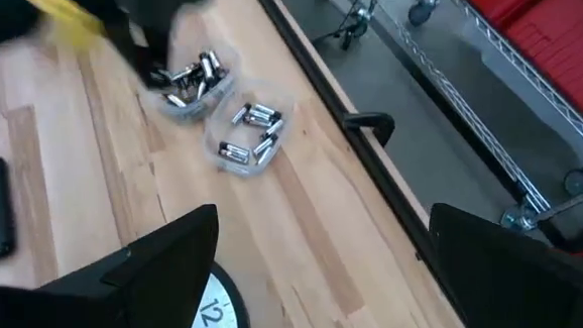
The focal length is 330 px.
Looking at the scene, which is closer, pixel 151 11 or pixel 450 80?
pixel 151 11

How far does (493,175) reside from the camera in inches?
55.00

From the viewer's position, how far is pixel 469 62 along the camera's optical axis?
173.0 cm

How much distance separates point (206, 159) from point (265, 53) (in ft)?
0.771

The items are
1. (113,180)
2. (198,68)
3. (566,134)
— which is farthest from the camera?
(566,134)

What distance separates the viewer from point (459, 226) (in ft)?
0.294

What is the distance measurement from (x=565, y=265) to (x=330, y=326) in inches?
13.70

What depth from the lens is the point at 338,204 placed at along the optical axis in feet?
1.472

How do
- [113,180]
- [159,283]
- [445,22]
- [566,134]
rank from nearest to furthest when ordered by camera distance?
[159,283] < [113,180] < [566,134] < [445,22]

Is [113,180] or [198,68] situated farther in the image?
[198,68]

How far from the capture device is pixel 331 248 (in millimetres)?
416

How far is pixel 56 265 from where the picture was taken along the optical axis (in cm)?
37.7

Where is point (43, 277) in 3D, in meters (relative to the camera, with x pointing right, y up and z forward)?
(-0.279, -0.128, 0.370)

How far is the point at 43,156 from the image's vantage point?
0.442 m

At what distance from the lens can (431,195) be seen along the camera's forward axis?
4.325 feet

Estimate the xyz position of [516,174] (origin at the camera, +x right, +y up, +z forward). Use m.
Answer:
(0.868, -0.039, 1.235)

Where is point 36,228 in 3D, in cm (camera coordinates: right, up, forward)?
(-30.7, -7.8, 39.6)

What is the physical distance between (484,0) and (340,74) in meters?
0.660

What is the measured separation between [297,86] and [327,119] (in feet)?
0.269

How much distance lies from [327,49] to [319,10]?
0.194m

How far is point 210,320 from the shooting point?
0.327m

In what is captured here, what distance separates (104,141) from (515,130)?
170.3 centimetres

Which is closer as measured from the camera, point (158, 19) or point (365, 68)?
point (158, 19)
